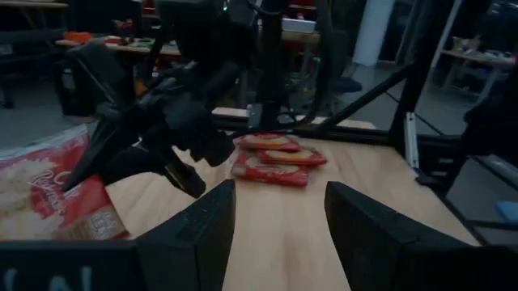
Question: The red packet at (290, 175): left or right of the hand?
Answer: right

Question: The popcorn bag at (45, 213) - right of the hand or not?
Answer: no

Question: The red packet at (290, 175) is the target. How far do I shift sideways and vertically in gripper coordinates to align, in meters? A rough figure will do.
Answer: 0.05 meters to the right; 0.19 meters down

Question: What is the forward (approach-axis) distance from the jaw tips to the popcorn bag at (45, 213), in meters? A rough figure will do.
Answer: ~0.09 meters

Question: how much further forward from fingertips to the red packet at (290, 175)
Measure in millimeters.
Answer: ~402 millimeters

